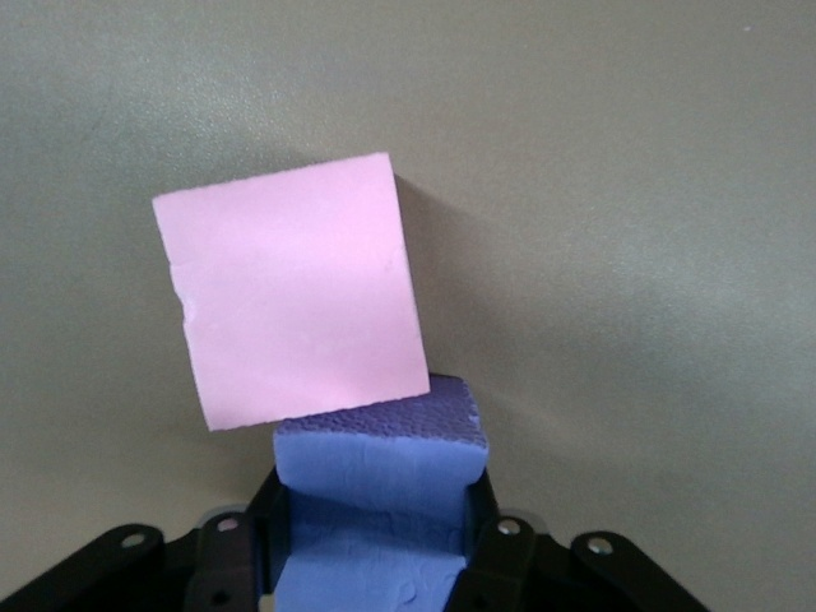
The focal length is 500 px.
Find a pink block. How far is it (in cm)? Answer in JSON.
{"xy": [293, 306], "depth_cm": 12.4}
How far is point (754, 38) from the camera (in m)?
0.170
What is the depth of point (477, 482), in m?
0.138
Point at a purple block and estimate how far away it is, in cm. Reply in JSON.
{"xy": [381, 446], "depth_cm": 13.2}
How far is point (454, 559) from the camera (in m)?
0.138
